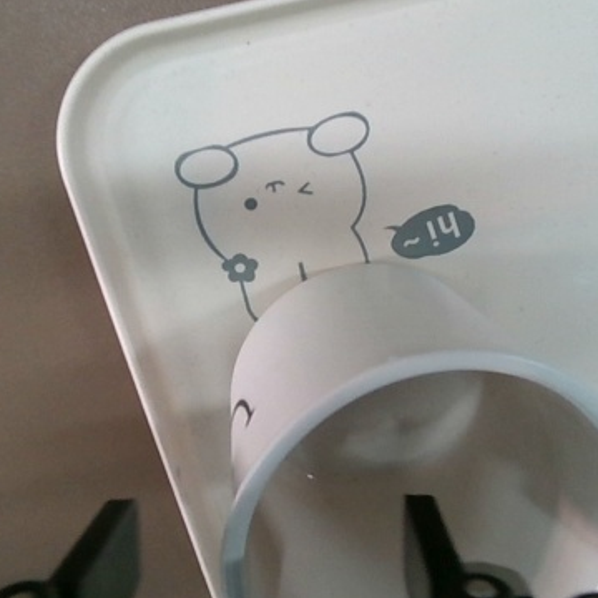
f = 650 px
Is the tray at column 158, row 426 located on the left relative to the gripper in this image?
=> Yep.
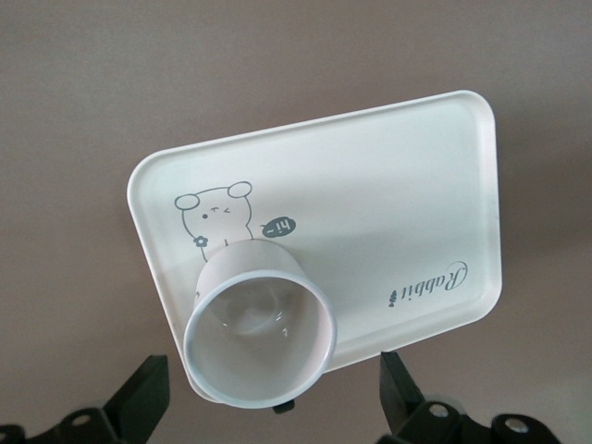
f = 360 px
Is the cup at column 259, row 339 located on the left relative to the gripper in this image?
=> Yep.
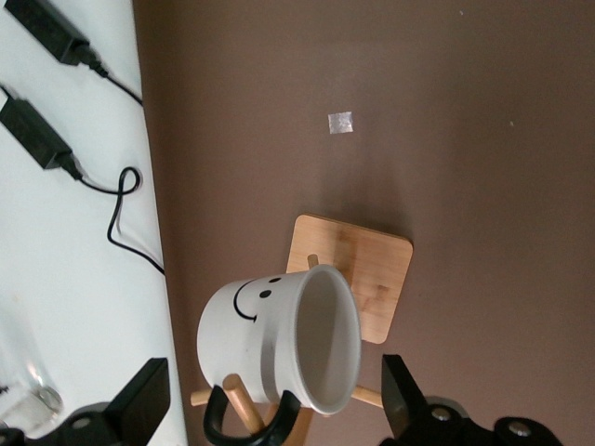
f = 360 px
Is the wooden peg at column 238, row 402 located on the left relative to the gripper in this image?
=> Yep.
